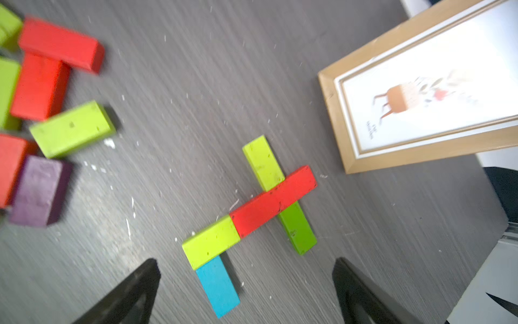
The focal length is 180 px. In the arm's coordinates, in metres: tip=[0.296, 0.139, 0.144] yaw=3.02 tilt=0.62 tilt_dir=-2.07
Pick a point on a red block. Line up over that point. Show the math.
Red block: at (274, 200)
Where the gripper would land: (224, 222)
Offset right in the image ~ 0.060 m
Offset up in the image ~ 0.022 m
Image right, in the arm's axes = (cos(yaw), sin(yaw)) = (cos(3.02), sin(3.02)) = (-0.993, 0.121)
Image up, in the arm's axes = (-sin(yaw), cos(yaw)) = (-0.121, -0.993)
Move = offset right * image right + offset up * image up = 0.060 * (-0.993, 0.121) + 0.022 * (-0.121, -0.993) = (-0.062, -0.015) m
Target = tip + move = (0.296, 0.139) + (-0.062, -0.015) = (0.234, 0.124) m
Length of the move = sqrt((-0.062)**2 + (-0.015)**2) = 0.064 m
Already lined up (within 0.02 m)? 0.064 >= 0.02, so no
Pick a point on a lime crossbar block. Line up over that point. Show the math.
Lime crossbar block: at (258, 152)
Where the gripper would land: (224, 222)
Offset right in the image ~ 0.039 m
Offset up in the image ~ 0.077 m
Image right, in the arm's axes = (cos(yaw), sin(yaw)) = (cos(3.02), sin(3.02)) = (-0.993, 0.121)
Image up, in the arm's axes = (-sin(yaw), cos(yaw)) = (-0.121, -0.993)
Move = offset right * image right + offset up * image up = 0.039 * (-0.993, 0.121) + 0.077 * (-0.121, -0.993) = (-0.048, -0.072) m
Target = tip + move = (0.296, 0.139) + (-0.048, -0.072) = (0.248, 0.067) m
Length of the move = sqrt((-0.048)**2 + (-0.072)**2) = 0.087 m
Already lined up (within 0.02 m)? 0.087 >= 0.02, so no
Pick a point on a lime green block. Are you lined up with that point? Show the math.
Lime green block: at (69, 131)
Where the gripper would land: (224, 222)
Offset right in the image ~ -0.152 m
Offset up in the image ~ 0.087 m
Image right, in the arm's axes = (cos(yaw), sin(yaw)) = (cos(3.02), sin(3.02)) = (-0.993, 0.121)
Image up, in the arm's axes = (-sin(yaw), cos(yaw)) = (-0.121, -0.993)
Move = offset right * image right + offset up * image up = -0.152 * (-0.993, 0.121) + 0.087 * (-0.121, -0.993) = (0.140, -0.105) m
Target = tip + move = (0.296, 0.139) + (0.140, -0.105) = (0.436, 0.034) m
Length of the move = sqrt(0.140**2 + (-0.105)**2) = 0.175 m
Lined up (within 0.02 m)? 0.175 >= 0.02, so no
